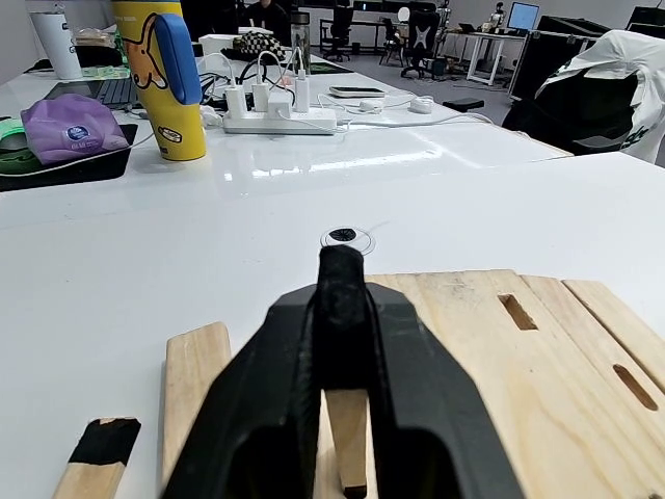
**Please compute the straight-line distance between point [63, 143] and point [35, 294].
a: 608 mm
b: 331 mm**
b

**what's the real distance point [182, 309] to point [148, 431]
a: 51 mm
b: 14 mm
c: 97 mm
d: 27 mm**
c

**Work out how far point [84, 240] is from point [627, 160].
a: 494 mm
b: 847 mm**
b

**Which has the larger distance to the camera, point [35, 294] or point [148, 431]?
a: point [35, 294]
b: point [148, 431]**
a

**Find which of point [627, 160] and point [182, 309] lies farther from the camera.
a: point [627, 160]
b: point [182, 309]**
a

